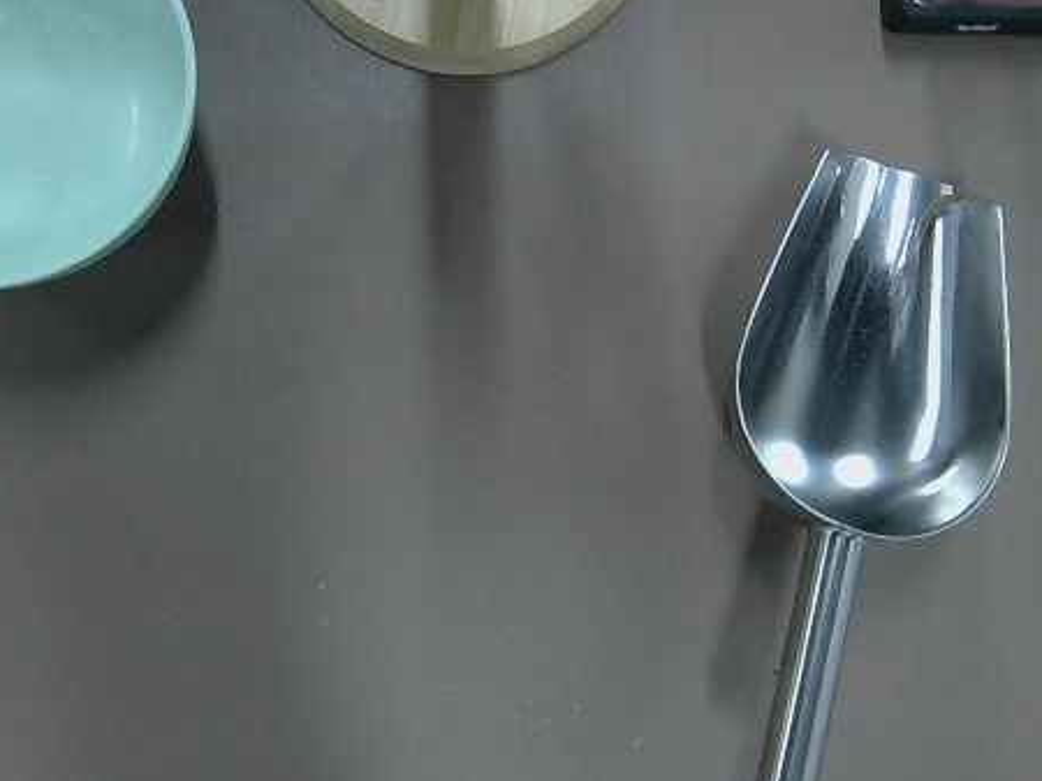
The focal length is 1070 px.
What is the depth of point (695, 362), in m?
0.398
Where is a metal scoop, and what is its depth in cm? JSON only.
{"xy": [874, 358], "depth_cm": 38.1}
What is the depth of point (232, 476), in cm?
38.3
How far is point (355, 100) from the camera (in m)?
0.396
